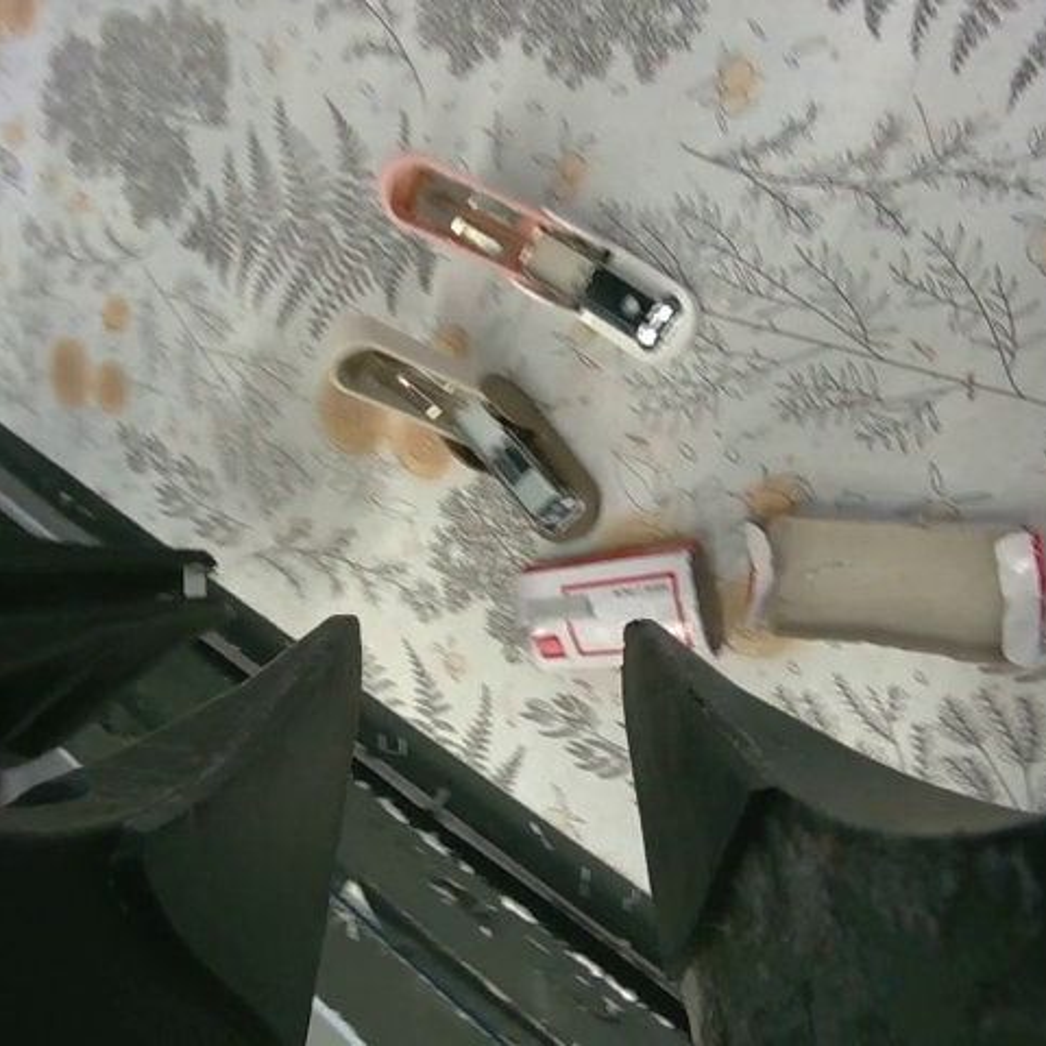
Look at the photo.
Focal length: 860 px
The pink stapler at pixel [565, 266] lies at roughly 0.284 meters from the camera.
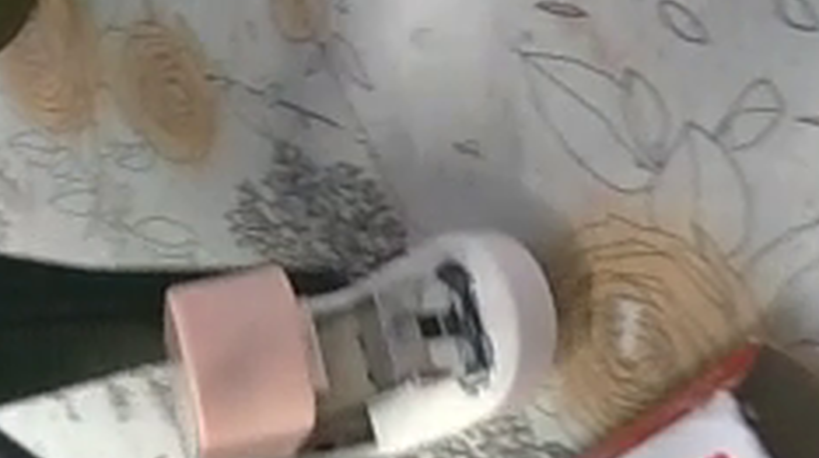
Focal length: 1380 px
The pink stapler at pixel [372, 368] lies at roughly 0.196 meters from the camera.
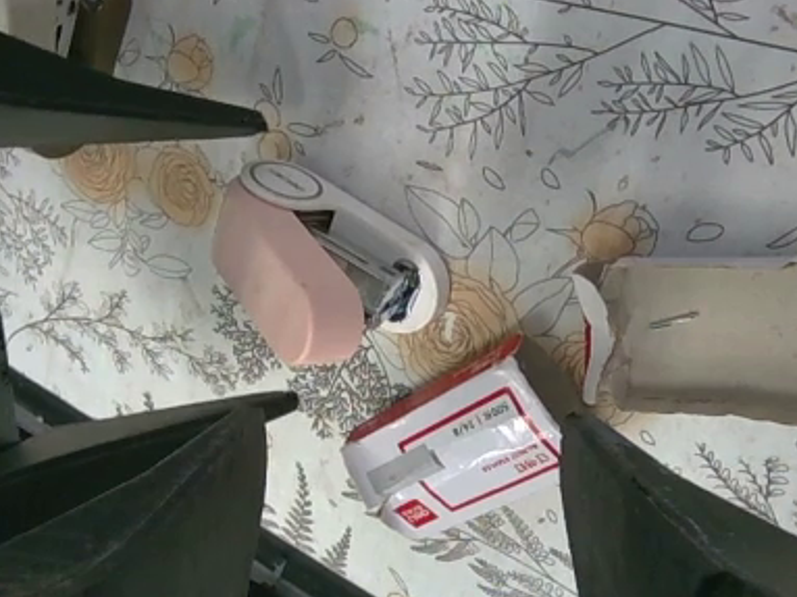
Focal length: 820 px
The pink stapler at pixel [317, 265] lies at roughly 0.199 meters from the camera.
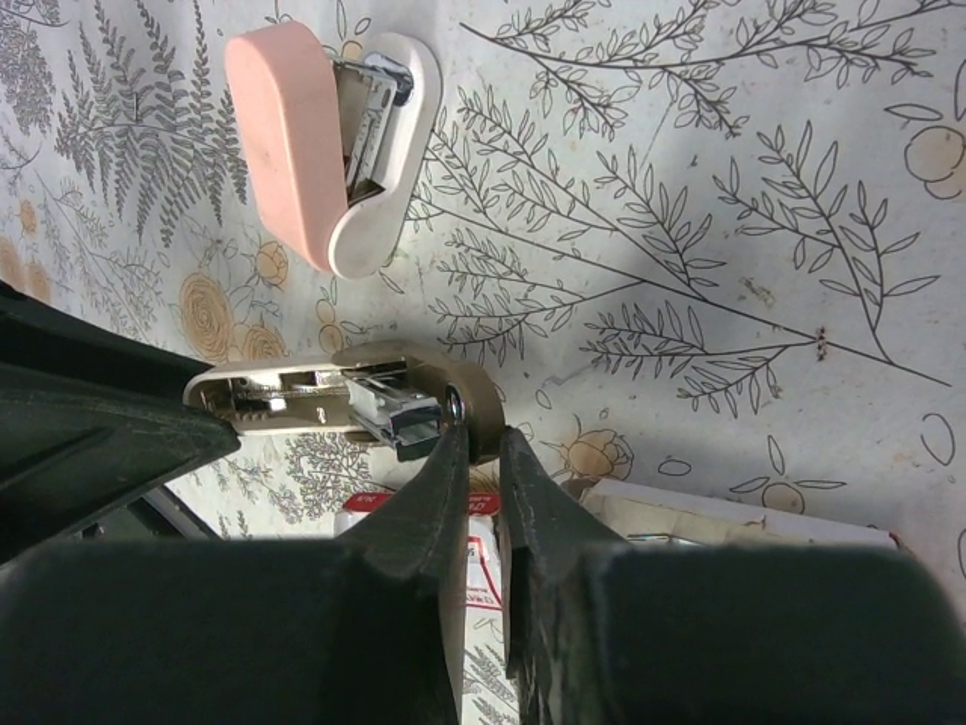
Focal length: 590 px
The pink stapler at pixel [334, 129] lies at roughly 0.141 meters from the camera.
